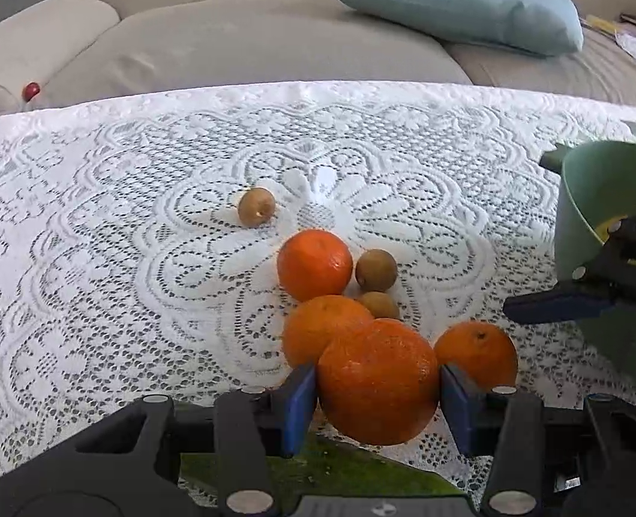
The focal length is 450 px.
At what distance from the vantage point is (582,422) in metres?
0.09

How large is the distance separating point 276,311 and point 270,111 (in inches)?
10.92

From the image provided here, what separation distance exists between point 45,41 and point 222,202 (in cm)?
73.8

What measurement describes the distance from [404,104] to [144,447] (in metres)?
0.48

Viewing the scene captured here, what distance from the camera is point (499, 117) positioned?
47.5 centimetres

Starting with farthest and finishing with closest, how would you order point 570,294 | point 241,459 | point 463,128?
point 463,128 > point 570,294 > point 241,459

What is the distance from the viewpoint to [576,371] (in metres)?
0.22

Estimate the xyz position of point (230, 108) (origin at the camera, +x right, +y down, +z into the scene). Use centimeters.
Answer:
(-10.1, -16.5, 47.3)

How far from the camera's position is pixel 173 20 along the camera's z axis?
2.539ft

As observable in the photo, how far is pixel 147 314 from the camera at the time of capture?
10.24 inches

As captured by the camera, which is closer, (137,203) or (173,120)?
(137,203)

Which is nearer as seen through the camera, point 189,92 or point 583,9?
point 189,92

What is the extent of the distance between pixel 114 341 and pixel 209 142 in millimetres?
233

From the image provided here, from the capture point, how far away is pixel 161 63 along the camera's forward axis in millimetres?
606

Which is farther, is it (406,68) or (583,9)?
(583,9)

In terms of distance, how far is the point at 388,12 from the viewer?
71.8cm

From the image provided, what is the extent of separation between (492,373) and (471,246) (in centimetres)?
13.0

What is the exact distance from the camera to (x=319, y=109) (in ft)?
1.53

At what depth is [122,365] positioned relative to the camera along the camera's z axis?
0.23 metres

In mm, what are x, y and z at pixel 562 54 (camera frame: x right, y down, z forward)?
(410, -360, 634)

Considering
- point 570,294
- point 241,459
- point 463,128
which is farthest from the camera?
point 463,128

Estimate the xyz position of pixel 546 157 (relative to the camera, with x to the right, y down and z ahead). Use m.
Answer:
(0.137, -0.063, 0.242)

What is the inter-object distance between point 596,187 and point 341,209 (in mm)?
190
